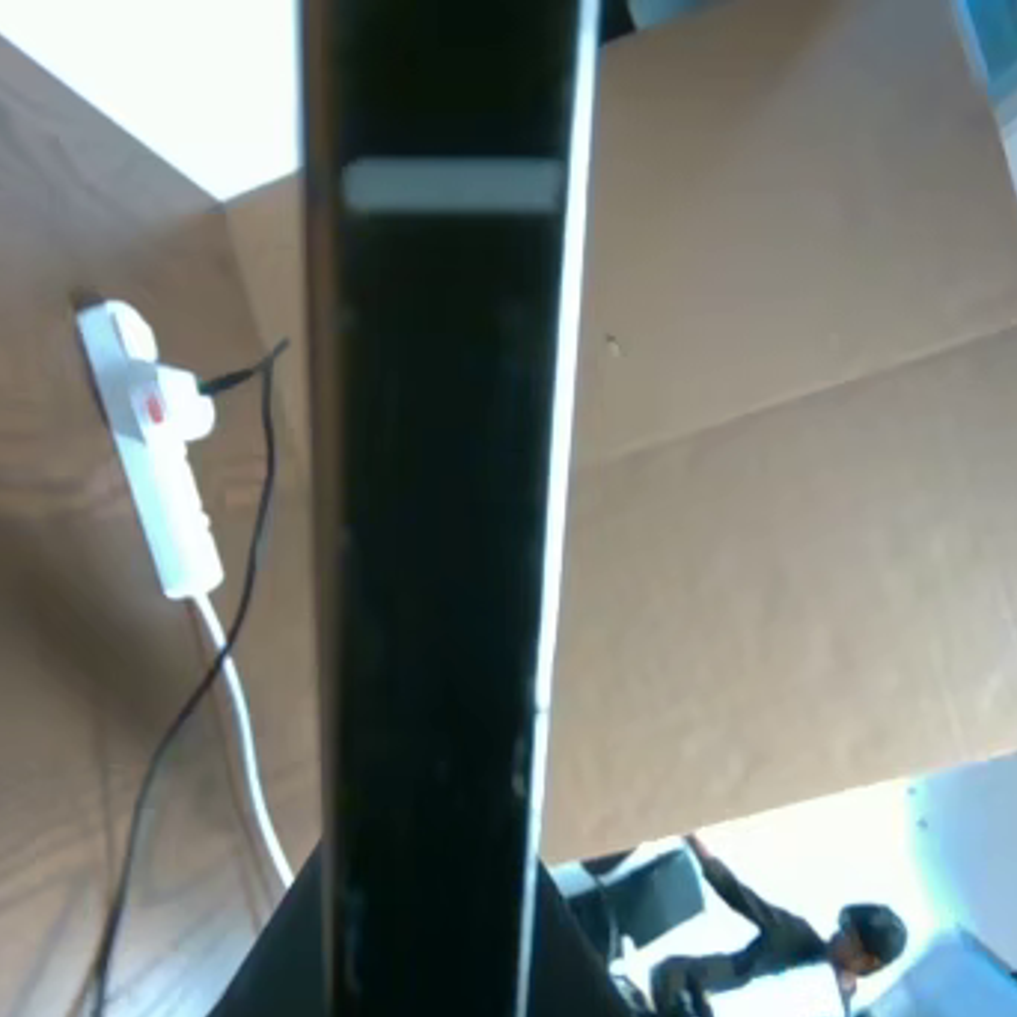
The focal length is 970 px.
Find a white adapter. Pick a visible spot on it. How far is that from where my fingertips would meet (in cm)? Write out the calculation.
Where the fingertips would meet: at (413, 877), depth ≈ 9.5 cm
White adapter: at (162, 414), depth ≈ 63.0 cm
Ahead = object depth - fingertip depth = 63.0 - 9.5 = 53.5 cm
Right of the fingertips ≈ -16.9 cm
Down from the fingertips ≈ -11.3 cm
Distance = √(ahead² + right² + down²) = √(53.5² + (-16.9)² + (-11.3)²) = 57.2 cm
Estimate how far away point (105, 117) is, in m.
0.825
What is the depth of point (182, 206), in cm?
96.1
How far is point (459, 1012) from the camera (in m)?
0.061
